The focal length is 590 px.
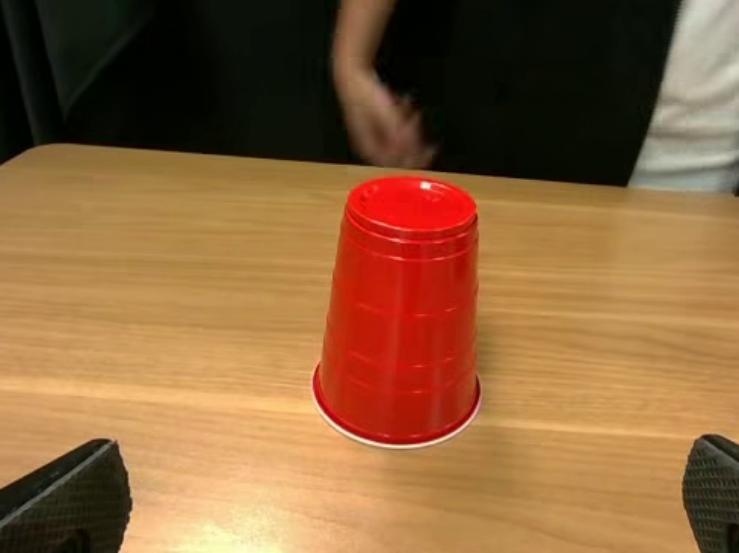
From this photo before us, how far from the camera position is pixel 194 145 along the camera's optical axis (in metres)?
0.693

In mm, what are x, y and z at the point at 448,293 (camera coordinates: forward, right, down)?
(269, 36, 8)

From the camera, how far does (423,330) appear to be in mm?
271

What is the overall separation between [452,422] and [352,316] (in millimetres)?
81

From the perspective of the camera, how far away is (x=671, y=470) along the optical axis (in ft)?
0.943

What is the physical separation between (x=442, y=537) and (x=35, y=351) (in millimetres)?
253

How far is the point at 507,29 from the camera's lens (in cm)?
58.8

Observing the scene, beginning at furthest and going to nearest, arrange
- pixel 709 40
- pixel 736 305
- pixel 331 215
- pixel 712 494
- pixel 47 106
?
pixel 47 106, pixel 709 40, pixel 331 215, pixel 736 305, pixel 712 494

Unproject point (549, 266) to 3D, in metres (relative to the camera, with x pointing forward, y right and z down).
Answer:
(0.457, 0.141, -0.008)

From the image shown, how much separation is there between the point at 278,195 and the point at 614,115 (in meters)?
0.361

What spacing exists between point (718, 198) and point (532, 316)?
0.335 m

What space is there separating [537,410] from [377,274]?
131 mm

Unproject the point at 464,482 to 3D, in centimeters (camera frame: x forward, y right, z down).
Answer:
(27.9, 4.5, 9.8)

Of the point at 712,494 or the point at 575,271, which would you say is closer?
the point at 712,494

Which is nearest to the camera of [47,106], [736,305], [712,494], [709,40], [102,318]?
[712,494]

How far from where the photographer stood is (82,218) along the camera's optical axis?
49.1 cm

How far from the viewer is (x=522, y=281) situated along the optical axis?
435 millimetres

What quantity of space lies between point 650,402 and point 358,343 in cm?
17.7

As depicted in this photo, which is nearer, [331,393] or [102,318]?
[331,393]

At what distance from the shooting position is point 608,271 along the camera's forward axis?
1.489ft

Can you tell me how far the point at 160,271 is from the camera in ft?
1.406

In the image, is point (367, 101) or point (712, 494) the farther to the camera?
point (367, 101)

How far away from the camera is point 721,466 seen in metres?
0.072
